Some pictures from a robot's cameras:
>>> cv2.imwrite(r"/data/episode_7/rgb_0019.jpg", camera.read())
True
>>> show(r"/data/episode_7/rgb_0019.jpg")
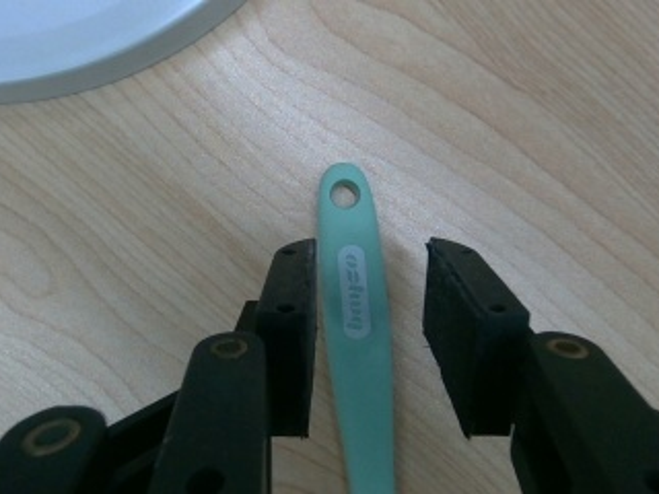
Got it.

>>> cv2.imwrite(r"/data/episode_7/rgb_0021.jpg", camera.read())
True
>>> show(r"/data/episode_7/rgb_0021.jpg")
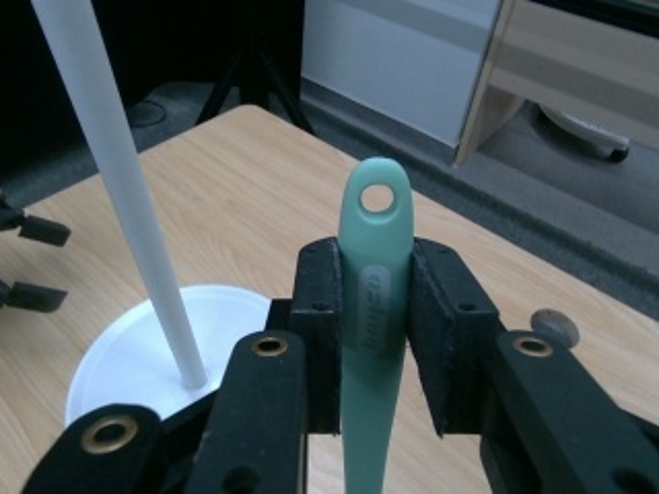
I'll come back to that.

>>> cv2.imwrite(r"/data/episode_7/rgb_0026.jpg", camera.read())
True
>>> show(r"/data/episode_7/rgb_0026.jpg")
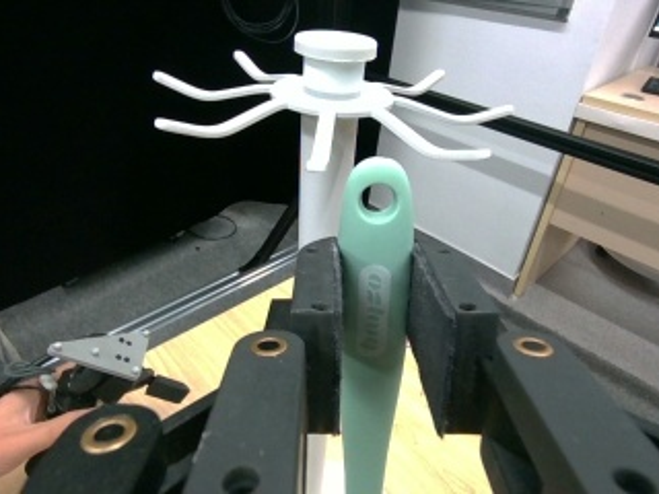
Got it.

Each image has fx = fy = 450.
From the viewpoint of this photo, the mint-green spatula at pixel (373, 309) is 0.11 m away.
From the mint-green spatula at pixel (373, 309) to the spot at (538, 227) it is 1.54 m.
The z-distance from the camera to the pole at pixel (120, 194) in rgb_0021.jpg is 0.22 m.
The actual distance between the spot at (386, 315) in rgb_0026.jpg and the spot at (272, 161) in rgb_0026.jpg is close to 1.79 m.
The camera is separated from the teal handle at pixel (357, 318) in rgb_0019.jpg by 0.12 m.
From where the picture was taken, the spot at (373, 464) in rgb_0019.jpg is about 0.12 m away.
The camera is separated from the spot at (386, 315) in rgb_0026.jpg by 0.11 m.
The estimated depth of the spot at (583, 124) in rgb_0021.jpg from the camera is 1.65 m.
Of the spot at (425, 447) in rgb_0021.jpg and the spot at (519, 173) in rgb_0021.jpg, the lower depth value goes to the spot at (425, 447) in rgb_0021.jpg.
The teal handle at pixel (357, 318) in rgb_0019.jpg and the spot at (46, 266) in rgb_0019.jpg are 0.09 m apart.
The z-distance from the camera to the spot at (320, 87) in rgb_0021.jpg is 1.82 m.
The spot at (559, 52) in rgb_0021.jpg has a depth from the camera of 1.23 m.
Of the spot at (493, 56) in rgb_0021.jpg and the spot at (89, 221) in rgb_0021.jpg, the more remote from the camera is the spot at (493, 56) in rgb_0021.jpg.
